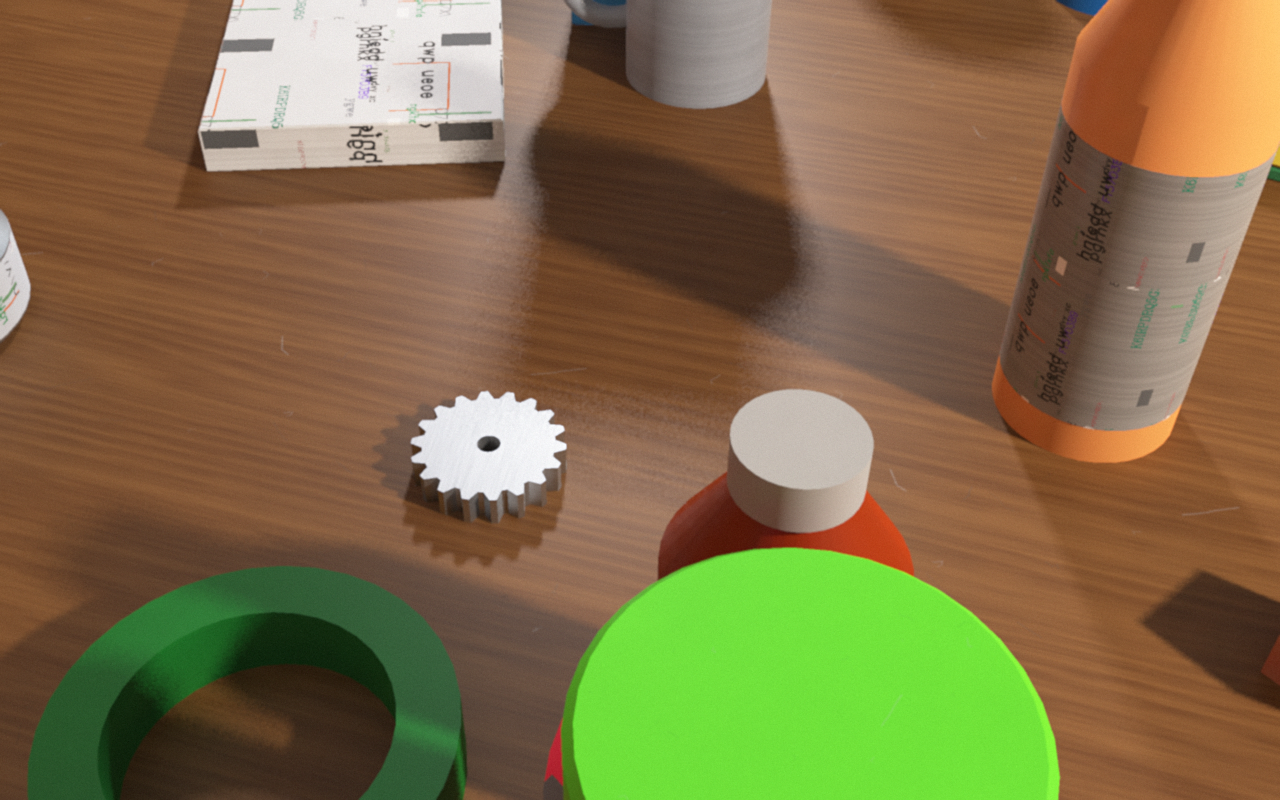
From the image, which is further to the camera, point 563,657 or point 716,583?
point 563,657

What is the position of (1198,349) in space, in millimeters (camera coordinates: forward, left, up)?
(455, -180, 16)

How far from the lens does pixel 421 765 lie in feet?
1.18

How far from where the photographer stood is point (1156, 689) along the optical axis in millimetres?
409

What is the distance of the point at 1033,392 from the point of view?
472mm

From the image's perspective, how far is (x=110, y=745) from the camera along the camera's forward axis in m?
0.37

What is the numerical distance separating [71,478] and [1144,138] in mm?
350

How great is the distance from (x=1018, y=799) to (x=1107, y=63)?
0.815 feet

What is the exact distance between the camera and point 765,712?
0.23 metres

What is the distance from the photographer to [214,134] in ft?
1.92

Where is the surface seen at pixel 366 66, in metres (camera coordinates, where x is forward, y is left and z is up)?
(0.622, 0.121, 0.147)

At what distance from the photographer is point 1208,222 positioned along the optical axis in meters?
0.41

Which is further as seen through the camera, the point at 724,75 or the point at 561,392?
the point at 724,75

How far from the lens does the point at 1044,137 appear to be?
626mm

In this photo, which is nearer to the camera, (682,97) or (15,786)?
(15,786)

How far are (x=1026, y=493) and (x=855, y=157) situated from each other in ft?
0.67

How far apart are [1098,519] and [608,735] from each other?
27.8 cm
